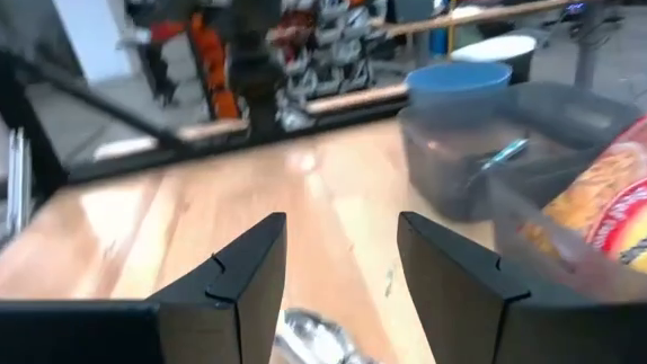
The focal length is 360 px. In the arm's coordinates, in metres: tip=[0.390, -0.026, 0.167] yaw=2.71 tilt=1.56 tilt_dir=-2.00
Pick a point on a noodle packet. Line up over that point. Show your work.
Noodle packet: at (609, 206)
Spot straight below the gripper: below the image
Error right in the image ≈ 0.183 m
Error up in the image ≈ 0.124 m
Image right, in the arm's axes = (cos(yaw), sin(yaw)) = (cos(2.71), sin(2.71)) = (-0.908, 0.418)
Image up, in the arm's axes = (-sin(yaw), cos(yaw)) = (-0.418, -0.908)
Move = error right × image right + error up × image up = 0.183 × (-0.908, 0.418) + 0.124 × (-0.418, -0.908) = (-0.218, -0.036) m
New position = tip + move = (0.390, -0.026) + (-0.218, -0.036) = (0.172, -0.062) m
Distance to move = √((-0.218)² + (-0.036)²) = 0.221 m
Already lined up (within 0.02 m)? 0.221 ≥ 0.02, so no
